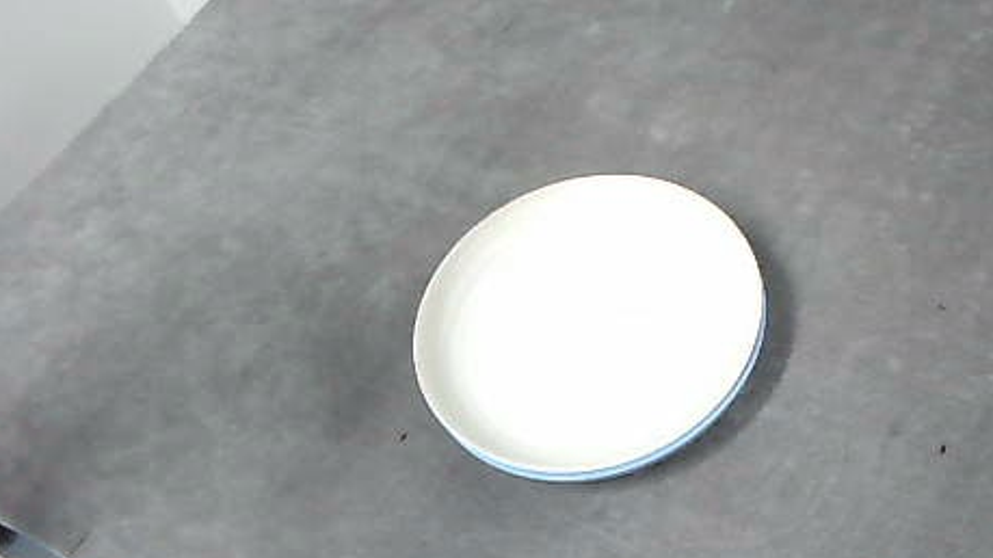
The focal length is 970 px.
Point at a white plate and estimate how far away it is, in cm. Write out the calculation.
Pixel: (589, 327)
Edges: (432, 406), (749, 248)
Apparent size = sqrt((749 - 432)^2 + (406 - 248)^2) = 354 px
Physical size: about 19.9 cm
Distance = focal length * physical size / apparent size = 970 * 19.9 / 354 = 54.5 cm
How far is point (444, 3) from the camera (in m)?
0.81
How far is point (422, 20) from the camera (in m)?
0.80
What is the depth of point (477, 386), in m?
0.56
